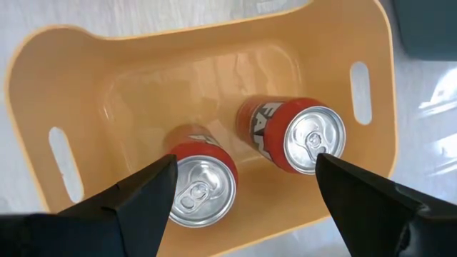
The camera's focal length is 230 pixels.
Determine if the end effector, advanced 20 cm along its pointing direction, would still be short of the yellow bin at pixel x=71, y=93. no
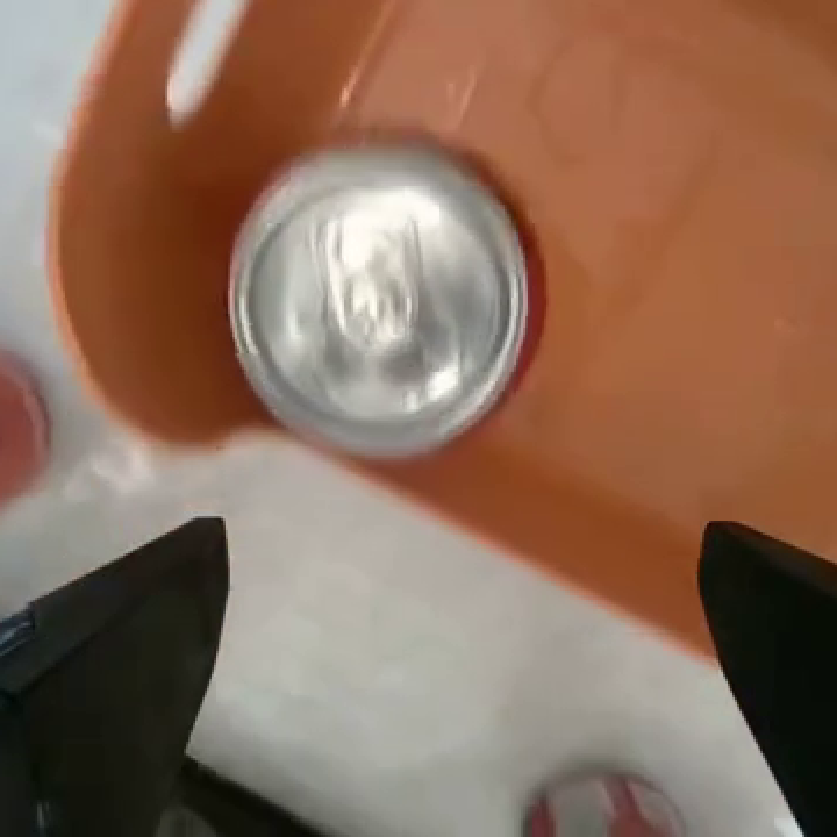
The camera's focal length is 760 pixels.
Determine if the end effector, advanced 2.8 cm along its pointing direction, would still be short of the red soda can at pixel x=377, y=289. yes
